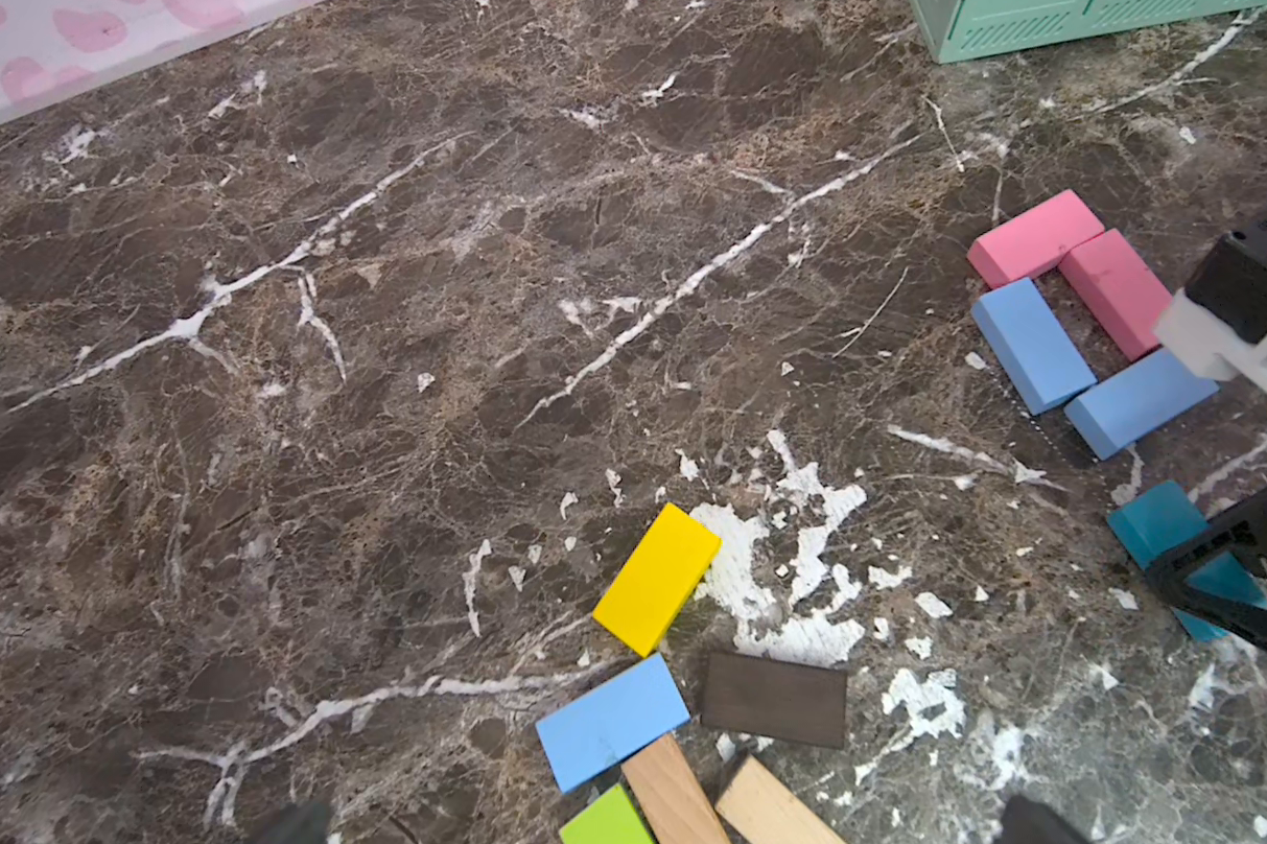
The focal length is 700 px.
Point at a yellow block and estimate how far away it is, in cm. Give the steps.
Pixel: (671, 559)
Opposite edges: (619, 636), (696, 521)
Size in the image = √((696 − 619)² + (636 − 521)²) = 138 px
Real size ≈ 5.8 cm
Depth = focal length × real size / size in the image = 700 × 5.8 / 138 = 29.4 cm
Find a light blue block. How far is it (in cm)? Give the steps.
Pixel: (629, 711)
Opposite edges: (549, 759), (675, 685)
Size in the image = √((675 − 549)² + (759 − 685)²) = 146 px
Real size ≈ 5.9 cm
Depth = focal length × real size / size in the image = 700 × 5.9 / 146 = 28.3 cm
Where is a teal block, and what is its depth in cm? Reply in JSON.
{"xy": [1157, 519], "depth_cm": 31.3}
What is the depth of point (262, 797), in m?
0.306
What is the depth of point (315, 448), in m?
0.363
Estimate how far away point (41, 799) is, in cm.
31.2
